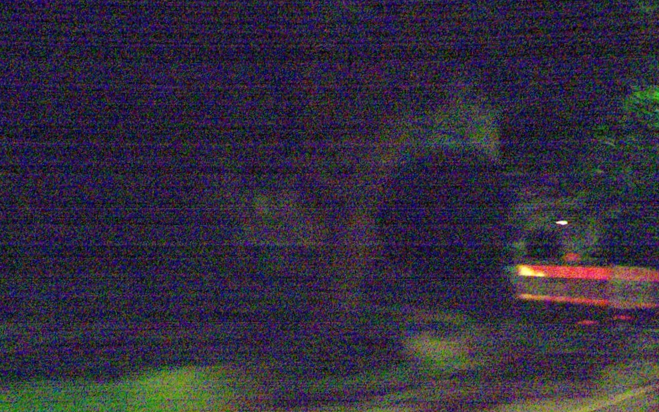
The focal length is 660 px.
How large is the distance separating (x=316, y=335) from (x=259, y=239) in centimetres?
1611

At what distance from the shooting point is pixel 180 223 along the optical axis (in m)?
11.2

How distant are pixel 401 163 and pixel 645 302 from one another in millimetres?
9865

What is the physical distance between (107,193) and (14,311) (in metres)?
3.00

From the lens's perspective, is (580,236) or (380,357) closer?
(380,357)

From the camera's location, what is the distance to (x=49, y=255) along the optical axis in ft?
33.1

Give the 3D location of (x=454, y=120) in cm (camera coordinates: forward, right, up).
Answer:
(2716, 482, 321)

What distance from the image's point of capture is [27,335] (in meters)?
9.27

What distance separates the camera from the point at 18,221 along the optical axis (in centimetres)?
1000

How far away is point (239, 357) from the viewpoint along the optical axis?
25.9 ft

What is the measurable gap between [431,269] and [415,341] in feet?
43.7

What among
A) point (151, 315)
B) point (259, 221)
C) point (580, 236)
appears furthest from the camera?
point (580, 236)

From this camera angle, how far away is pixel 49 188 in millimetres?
10230

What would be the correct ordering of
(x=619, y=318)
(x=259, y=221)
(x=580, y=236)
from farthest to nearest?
(x=580, y=236) > (x=259, y=221) > (x=619, y=318)

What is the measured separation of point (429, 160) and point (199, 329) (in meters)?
12.4

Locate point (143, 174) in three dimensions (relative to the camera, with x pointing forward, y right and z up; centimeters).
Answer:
(1143, -329, 55)

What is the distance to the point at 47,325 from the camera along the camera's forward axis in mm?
10117

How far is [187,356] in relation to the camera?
7.99 meters

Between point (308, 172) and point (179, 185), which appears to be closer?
point (308, 172)

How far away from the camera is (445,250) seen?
2092 cm

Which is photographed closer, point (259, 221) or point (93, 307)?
point (93, 307)

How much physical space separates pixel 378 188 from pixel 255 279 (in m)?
5.25

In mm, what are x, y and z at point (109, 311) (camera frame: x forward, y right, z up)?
(10654, -3696, -1690)
